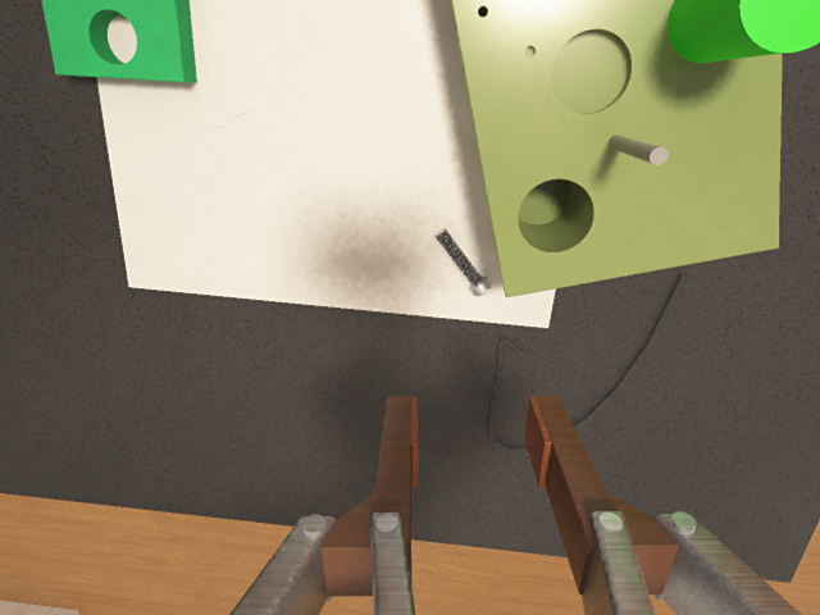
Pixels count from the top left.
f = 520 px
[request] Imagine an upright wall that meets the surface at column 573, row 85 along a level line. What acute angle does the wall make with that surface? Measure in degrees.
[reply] approx. 90°
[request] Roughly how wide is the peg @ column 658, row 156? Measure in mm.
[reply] approx. 6 mm
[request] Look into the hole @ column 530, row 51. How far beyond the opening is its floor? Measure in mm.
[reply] approx. 3 mm
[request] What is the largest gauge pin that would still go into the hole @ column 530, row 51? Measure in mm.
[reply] approx. 4 mm
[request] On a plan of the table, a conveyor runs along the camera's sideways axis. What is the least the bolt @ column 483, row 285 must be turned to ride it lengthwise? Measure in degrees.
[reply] approx. 53°
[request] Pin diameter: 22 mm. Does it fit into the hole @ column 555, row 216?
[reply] yep
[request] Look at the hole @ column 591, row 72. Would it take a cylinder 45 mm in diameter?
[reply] nope
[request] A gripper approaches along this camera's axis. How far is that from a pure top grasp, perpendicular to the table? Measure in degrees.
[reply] approx. 23°
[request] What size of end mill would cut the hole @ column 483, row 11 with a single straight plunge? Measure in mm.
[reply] approx. 4 mm
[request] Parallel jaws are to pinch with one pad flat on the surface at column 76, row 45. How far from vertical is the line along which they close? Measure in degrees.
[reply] approx. 0°
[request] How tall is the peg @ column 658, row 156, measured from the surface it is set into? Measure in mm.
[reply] approx. 52 mm
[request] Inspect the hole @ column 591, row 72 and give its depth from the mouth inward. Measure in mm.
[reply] approx. 6 mm
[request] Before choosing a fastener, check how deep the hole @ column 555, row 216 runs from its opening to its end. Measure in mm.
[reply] approx. 54 mm
